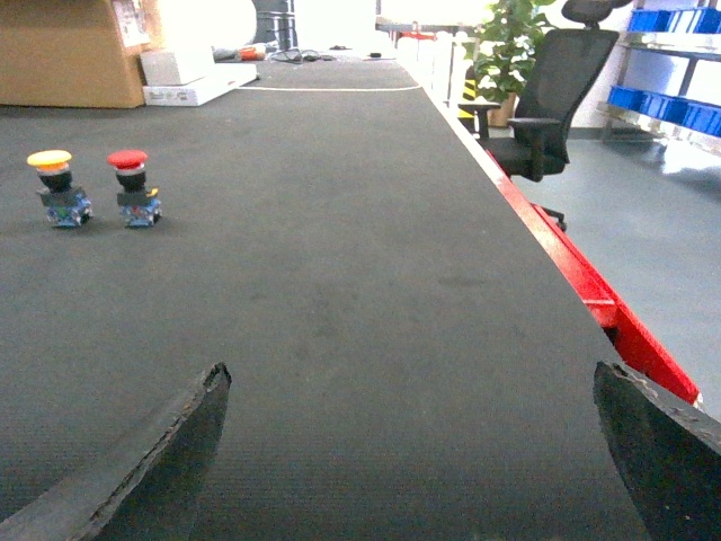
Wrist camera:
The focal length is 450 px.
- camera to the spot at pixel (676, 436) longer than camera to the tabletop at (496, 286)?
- no
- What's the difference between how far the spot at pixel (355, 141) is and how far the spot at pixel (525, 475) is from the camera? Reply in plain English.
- I'd say 24.0 inches.
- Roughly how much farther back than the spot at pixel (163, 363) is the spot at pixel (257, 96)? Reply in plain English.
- by 37.9 inches
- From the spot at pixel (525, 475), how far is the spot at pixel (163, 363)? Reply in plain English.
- 9.7 inches
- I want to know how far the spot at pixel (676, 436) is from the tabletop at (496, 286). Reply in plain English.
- Straight line: 13.3 inches.
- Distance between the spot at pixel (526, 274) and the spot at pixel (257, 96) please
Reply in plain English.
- That's roughly 43.3 inches.
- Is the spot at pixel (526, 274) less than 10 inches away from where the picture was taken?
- no
